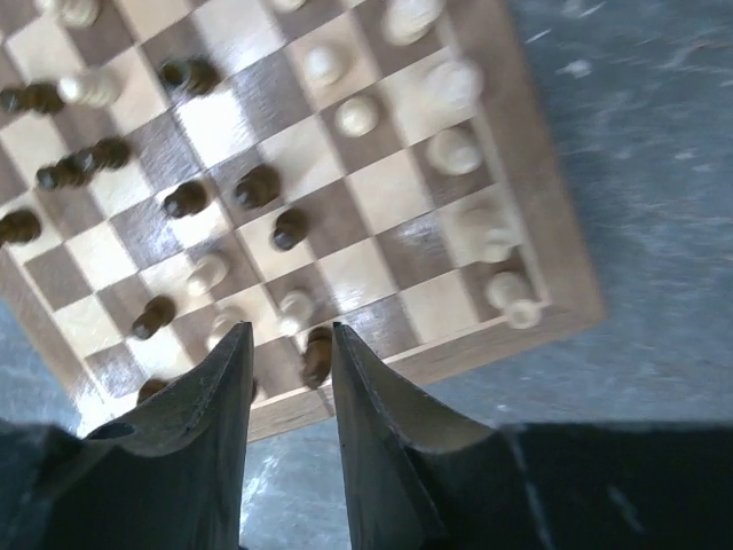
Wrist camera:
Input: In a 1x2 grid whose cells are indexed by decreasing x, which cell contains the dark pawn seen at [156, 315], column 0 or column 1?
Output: column 1
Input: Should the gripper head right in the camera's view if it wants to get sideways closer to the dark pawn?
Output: no
